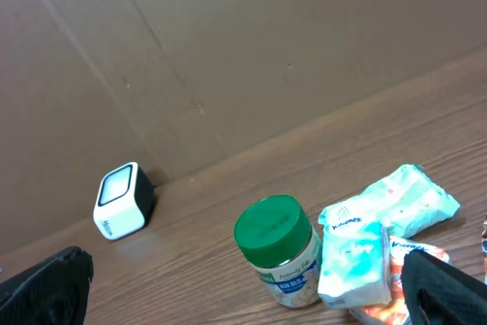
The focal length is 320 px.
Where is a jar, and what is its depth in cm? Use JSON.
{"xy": [276, 236], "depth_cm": 25.4}
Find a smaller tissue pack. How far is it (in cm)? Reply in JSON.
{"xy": [405, 199], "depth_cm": 29.8}
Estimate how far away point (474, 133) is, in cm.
37.3
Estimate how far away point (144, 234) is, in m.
0.554
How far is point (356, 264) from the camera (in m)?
0.235
